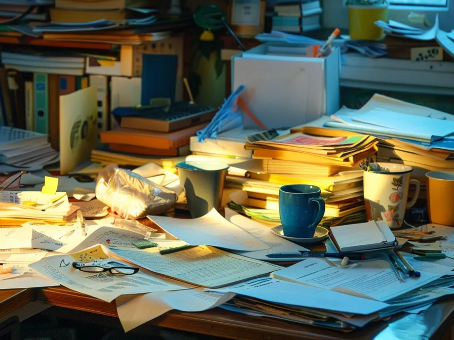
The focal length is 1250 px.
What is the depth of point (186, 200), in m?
2.596
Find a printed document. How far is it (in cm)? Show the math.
Pixel: (354, 278)
Edges: (271, 274), (438, 278)
Span in pixels = √((438 − 271)² + (278 − 274)²) = 167 px
Physical span ≈ 28.7 cm
Distance = focal length × physical span / span in pixels = 1250 × 28.7 / 167 = 214.8 cm
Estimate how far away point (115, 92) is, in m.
3.099
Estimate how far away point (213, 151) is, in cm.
273.7
